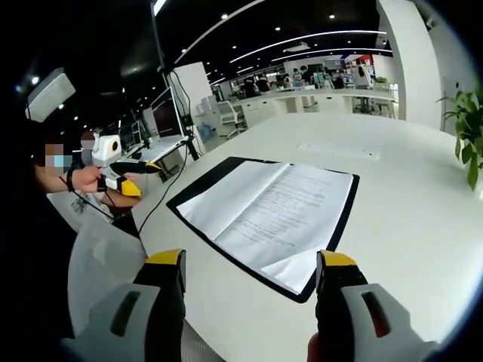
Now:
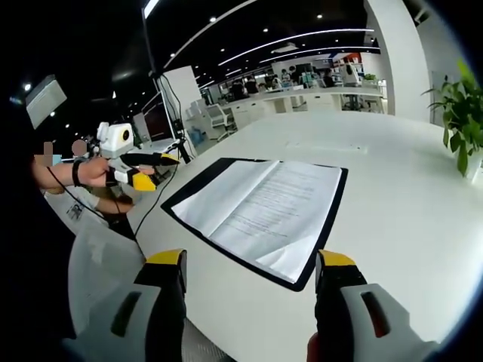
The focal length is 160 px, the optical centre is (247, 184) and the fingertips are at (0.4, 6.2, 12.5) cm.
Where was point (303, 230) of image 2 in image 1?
[311, 240]
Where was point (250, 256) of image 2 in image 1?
[255, 263]
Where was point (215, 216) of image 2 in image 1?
[221, 218]
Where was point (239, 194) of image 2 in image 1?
[247, 197]
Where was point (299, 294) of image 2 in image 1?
[302, 305]
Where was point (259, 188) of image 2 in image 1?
[268, 192]
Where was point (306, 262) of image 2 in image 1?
[312, 273]
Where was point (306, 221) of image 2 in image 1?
[315, 230]
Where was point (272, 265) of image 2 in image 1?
[277, 275]
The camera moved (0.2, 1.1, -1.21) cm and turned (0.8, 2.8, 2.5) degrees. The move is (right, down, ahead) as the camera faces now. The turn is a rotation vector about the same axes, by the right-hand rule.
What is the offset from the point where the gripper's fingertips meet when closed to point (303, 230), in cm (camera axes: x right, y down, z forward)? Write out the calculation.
Match in image 1: (311, 240)
Lens distortion: small
With the camera's turn undone = (311, 240) rotated by (-0.8, -2.8, -2.5) degrees = (305, 239)
Disparity in y = 239 - 230 = 9 px, too small to triangulate
Depth by eye ~ 24.5 cm
Right of the camera ~ 9.1 cm
Down from the camera ~ 7.7 cm
From the fingertips = (right, down, depth) - fingertips = (9.1, 7.7, 24.5) - (0.4, 6.2, 12.5) = (8.7, 1.5, 12.0) cm
Would closing now pinch that exact spot? no
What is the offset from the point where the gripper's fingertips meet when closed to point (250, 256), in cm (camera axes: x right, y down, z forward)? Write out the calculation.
Match in image 1: (255, 263)
Lens distortion: small
With the camera's turn undone = (255, 263) rotated by (-0.8, -2.8, -2.5) degrees = (251, 265)
Disparity in y = 265 - 256 = 9 px, too small to triangulate
Depth by eye ~ 23.8 cm
Right of the camera ~ 0.5 cm
Down from the camera ~ 11.5 cm
From the fingertips = (right, down, depth) - fingertips = (0.5, 11.5, 23.8) - (0.4, 6.2, 12.5) = (0.1, 5.3, 11.3) cm
Would closing now pinch that exact spot? no
